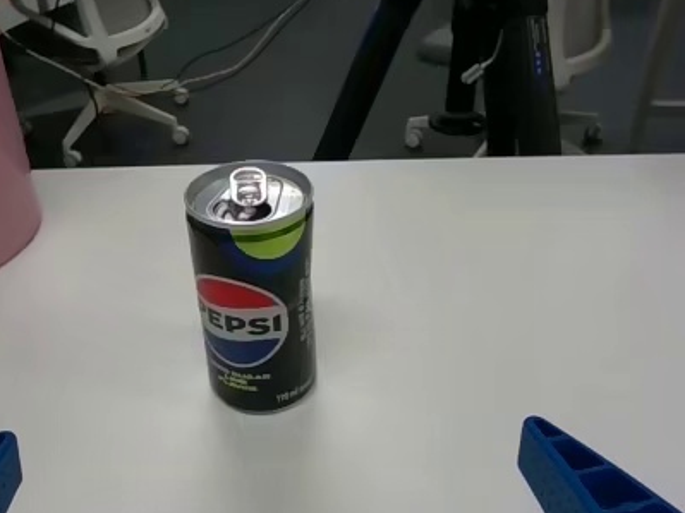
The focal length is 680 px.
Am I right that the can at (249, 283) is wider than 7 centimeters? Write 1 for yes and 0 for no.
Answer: 0
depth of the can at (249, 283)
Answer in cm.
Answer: 26.6
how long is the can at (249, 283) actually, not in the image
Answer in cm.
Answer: 11.3
